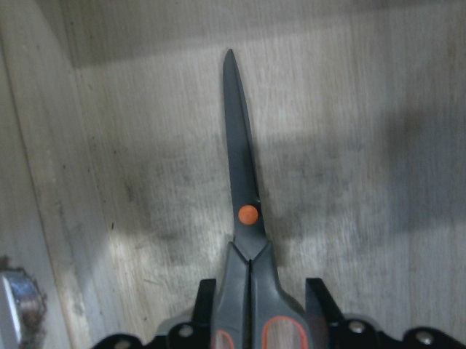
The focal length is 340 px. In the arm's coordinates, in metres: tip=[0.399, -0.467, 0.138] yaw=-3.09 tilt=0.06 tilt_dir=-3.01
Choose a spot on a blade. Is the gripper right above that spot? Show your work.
Blade: at (250, 236)
Going straight down, the gripper lands at: (258, 294)
Offset right in the picture ≈ -0.003 m
Offset up in the picture ≈ 0.027 m
Picture right, in the arm's axes = (cos(yaw), sin(yaw)) = (cos(-3.09), sin(-3.09)) = (-0.999, -0.052)
Picture up, in the arm's axes = (-sin(yaw), cos(yaw)) = (0.052, -0.999)
Move = offset right × picture right + offset up × picture up = -0.003 × (-0.999, -0.052) + 0.027 × (0.052, -0.999) = (0.004, -0.027) m
New position = tip + move = (0.399, -0.467) + (0.004, -0.027) = (0.403, -0.494) m
Length of the move = √(0.004² + (-0.027)²) = 0.027 m
Lined up (within 0.02 m)? 0.027 ≥ 0.02, so no
